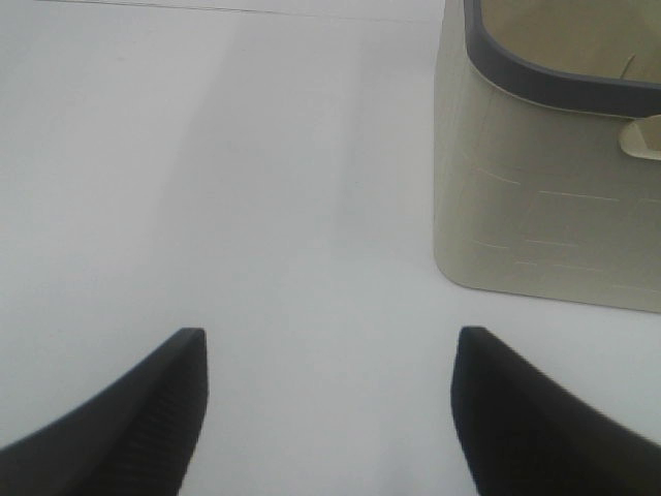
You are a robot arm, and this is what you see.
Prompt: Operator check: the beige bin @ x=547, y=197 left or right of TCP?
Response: Right.

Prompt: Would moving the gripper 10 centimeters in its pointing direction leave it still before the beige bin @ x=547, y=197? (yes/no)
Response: Yes.

